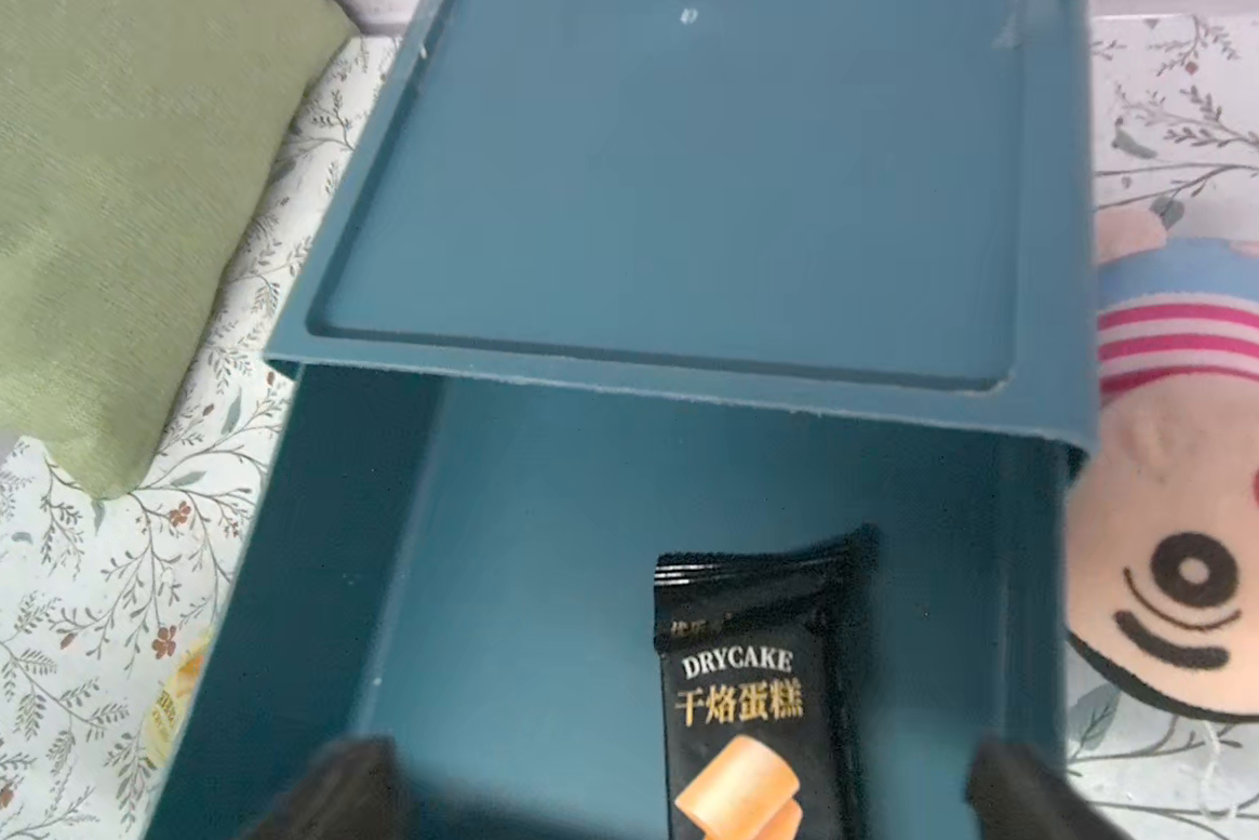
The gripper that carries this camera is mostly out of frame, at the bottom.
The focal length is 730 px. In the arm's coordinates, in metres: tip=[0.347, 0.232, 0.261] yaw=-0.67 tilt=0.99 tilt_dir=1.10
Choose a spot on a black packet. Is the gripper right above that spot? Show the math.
Black packet: pixel (746, 671)
Spot straight below the gripper: (789, 794)
Gap right in the image ≈ -0.009 m
Gap up in the image ≈ 0.025 m
Image right, in the arm's axes = (cos(yaw), sin(yaw)) = (cos(-0.67), sin(-0.67)) = (0.784, -0.621)
Image up, in the arm's axes = (-sin(yaw), cos(yaw)) = (0.621, 0.784)
Move = gap right · image right + gap up · image up = -0.009 · (0.784, -0.621) + 0.025 · (0.621, 0.784) = (0.008, 0.025) m
Target = tip + move = (0.347, 0.232) + (0.008, 0.025) = (0.355, 0.257) m
Length of the move = √(0.008² + 0.025²) = 0.026 m
Lined up (within 0.02 m)? 0.026 ≥ 0.02, so no
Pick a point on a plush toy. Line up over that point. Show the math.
Plush toy: pixel (1256, 570)
Spot straight below the gripper: (789, 794)
Gap right in the image ≈ 0.133 m
Gap up in the image ≈ 0.057 m
Image right, in the arm's axes = (cos(yaw), sin(yaw)) = (cos(-0.67), sin(-0.67)) = (0.784, -0.621)
Image up, in the arm's axes = (-sin(yaw), cos(yaw)) = (0.621, 0.784)
Move = gap right · image right + gap up · image up = 0.133 · (0.784, -0.621) + 0.057 · (0.621, 0.784) = (0.140, -0.038) m
Target = tip + move = (0.347, 0.232) + (0.140, -0.038) = (0.487, 0.194) m
Length of the move = √(0.140² + (-0.038)²) = 0.145 m
Lined up already (within 0.02 m)? 0.145 ≥ 0.02, so no
